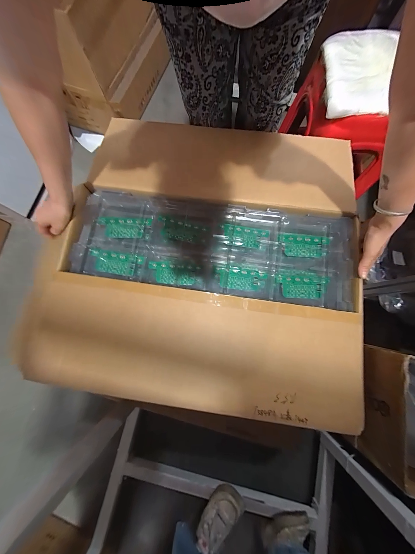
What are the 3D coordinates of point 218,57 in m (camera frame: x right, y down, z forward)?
(0.025, -0.492, 0.418)

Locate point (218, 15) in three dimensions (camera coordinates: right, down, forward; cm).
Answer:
(2.0, -47.1, 33.5)

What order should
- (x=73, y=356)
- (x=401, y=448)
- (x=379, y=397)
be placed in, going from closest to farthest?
(x=73, y=356)
(x=401, y=448)
(x=379, y=397)

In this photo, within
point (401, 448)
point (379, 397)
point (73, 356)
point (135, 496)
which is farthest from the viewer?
point (135, 496)

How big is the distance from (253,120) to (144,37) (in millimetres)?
1027

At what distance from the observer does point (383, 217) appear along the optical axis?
35.9 cm

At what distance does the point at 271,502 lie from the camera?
661 mm

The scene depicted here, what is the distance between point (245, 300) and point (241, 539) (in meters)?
1.00

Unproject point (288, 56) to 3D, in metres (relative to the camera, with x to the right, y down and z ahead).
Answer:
(0.176, -0.476, 0.402)

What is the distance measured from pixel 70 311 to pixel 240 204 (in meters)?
0.48

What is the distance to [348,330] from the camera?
0.39 meters

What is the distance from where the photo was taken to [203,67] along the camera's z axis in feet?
1.38

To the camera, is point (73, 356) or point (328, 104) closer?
point (73, 356)

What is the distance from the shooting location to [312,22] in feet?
1.20

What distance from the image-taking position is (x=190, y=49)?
396mm

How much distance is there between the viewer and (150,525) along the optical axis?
77.0 cm

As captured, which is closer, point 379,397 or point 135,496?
point 379,397

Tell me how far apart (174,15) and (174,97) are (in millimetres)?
1035

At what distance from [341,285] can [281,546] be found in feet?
2.78

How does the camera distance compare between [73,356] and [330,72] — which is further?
[330,72]

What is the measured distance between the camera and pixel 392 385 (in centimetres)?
53.0

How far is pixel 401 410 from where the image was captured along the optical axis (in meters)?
0.49

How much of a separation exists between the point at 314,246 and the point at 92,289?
0.57m
